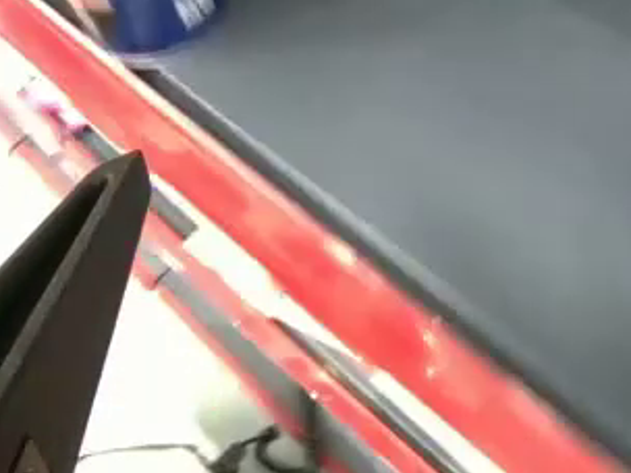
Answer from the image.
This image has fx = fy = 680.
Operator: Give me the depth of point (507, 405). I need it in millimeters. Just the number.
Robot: 211
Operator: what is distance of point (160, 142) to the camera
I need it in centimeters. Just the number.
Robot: 28.5
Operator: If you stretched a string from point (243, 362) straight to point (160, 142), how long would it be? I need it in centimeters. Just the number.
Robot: 88.3
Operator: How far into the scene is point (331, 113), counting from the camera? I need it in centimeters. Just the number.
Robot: 25.8
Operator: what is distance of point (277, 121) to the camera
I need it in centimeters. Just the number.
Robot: 25.9
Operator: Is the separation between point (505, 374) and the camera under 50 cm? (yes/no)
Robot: Yes
